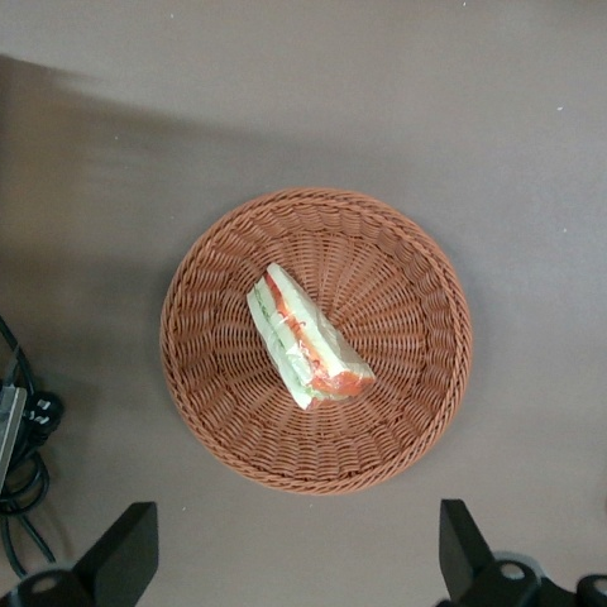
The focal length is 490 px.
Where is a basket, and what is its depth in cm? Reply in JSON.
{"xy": [239, 419], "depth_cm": 50.6}
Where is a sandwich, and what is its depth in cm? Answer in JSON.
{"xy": [304, 337], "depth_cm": 41.1}
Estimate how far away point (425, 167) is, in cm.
49.5
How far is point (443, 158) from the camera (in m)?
0.49
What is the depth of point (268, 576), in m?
0.55
